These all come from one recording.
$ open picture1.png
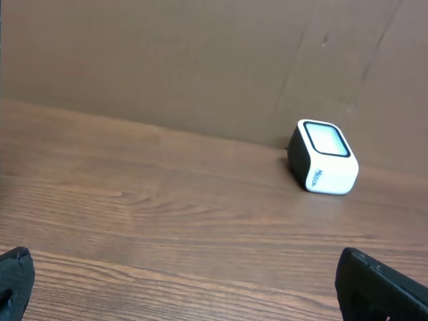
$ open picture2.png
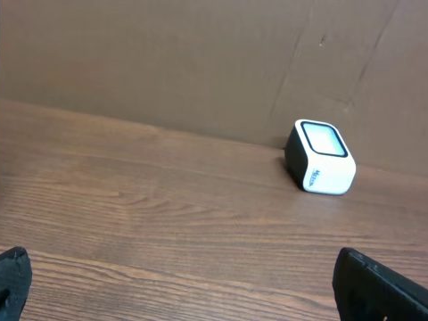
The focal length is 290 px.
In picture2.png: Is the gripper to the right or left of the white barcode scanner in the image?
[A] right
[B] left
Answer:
B
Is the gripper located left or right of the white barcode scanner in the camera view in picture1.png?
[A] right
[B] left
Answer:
B
